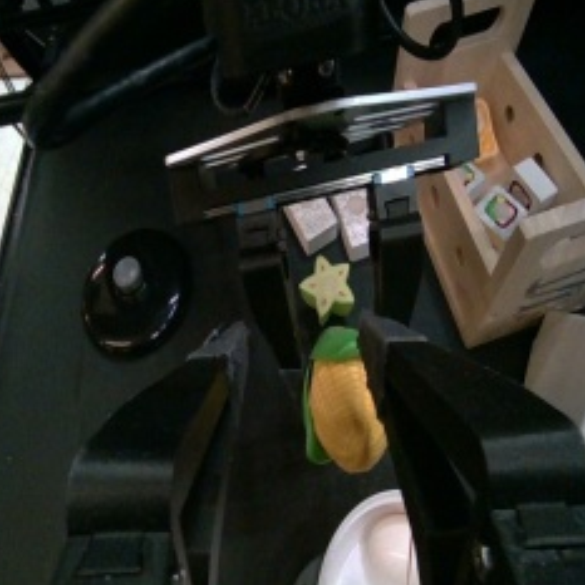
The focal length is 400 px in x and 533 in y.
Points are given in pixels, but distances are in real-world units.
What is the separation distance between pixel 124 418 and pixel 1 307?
468mm

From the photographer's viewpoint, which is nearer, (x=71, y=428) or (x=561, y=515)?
(x=561, y=515)

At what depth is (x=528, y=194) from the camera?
1.352ft

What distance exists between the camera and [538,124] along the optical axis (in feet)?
1.36

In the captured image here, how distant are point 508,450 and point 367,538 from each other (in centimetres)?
25.5

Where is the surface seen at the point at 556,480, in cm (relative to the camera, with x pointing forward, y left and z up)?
(7.3, -4.8, -2.6)

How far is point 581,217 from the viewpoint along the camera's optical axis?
0.29m

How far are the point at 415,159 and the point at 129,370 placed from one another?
0.33 metres

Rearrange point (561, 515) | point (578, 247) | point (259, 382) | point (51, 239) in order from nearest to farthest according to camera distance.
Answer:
point (561, 515) → point (578, 247) → point (259, 382) → point (51, 239)

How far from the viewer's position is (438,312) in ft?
1.35

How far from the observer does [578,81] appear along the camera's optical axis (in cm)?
53.6

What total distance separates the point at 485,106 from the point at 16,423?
0.58m

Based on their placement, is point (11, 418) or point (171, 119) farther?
point (171, 119)

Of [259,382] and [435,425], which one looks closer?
[435,425]

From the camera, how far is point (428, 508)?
106 mm

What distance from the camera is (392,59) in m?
0.58

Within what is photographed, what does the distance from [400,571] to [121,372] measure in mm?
294

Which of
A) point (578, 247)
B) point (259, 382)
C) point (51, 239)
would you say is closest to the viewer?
point (578, 247)

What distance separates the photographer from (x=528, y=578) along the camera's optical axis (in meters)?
0.07

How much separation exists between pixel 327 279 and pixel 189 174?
9.15 inches

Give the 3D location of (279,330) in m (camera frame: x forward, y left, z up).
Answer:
(0.200, 0.006, -0.014)

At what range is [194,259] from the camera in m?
0.46

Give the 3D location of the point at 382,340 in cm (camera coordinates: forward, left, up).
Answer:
(12.0, -2.7, -1.1)
